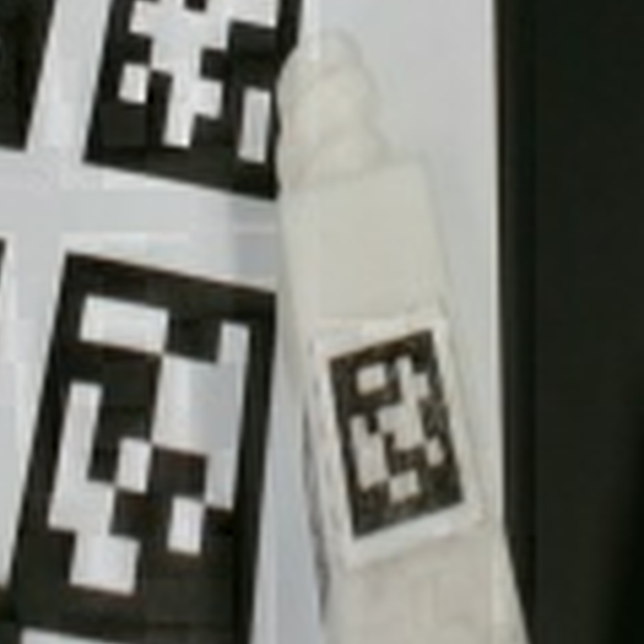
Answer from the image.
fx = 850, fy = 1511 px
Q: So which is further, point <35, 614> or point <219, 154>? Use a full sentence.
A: Depth comparison of point <35, 614> and point <219, 154>: the farther is point <219, 154>.
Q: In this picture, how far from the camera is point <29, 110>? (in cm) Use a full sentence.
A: Relative to the camera, point <29, 110> sits at a depth of 20 cm.
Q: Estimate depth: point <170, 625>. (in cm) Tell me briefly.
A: In camera coordinates, point <170, 625> has a depth of 17 cm.
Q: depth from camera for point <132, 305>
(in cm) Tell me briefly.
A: Point <132, 305> is at a depth of 19 cm.
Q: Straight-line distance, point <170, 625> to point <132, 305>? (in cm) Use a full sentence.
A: The actual distance between point <170, 625> and point <132, 305> is close to 4 cm.
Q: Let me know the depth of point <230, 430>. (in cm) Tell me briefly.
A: The camera is separated from point <230, 430> by 18 cm.
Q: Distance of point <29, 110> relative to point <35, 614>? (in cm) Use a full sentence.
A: Point <29, 110> lies at a distance from point <35, 614> of about 7 cm.
